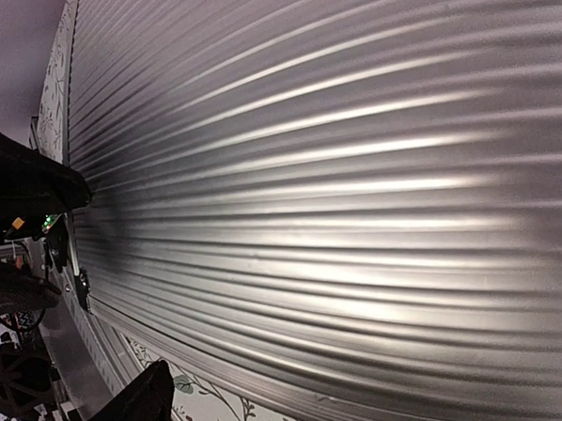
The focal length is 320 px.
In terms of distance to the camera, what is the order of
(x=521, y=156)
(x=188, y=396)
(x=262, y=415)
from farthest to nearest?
(x=188, y=396) → (x=262, y=415) → (x=521, y=156)

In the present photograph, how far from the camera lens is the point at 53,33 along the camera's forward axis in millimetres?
361

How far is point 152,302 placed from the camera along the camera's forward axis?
0.072 metres

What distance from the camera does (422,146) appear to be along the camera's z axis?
1.24 inches

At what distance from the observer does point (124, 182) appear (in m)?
0.075

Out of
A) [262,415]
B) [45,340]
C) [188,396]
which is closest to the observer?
[262,415]

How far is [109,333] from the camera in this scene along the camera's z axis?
262 mm

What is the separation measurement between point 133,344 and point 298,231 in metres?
0.245

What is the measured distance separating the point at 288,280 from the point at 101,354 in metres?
0.339

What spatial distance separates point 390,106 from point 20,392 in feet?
8.455

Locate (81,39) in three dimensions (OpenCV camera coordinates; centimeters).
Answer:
(-7.9, -6.8, 9.8)

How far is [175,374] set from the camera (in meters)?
0.192

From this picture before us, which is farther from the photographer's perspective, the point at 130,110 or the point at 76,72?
the point at 76,72

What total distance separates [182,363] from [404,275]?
0.186 ft

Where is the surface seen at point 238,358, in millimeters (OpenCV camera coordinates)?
(-8, 28, 55)

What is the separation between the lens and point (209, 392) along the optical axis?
17.0 cm

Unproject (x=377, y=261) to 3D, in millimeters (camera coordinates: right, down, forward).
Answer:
(11, 6, 36)

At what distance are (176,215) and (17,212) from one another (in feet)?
0.296

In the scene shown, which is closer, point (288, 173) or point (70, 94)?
point (288, 173)

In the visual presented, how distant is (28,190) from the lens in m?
0.085

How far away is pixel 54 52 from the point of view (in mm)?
339

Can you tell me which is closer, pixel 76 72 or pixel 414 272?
pixel 414 272

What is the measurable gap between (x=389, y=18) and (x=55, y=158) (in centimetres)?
41.7
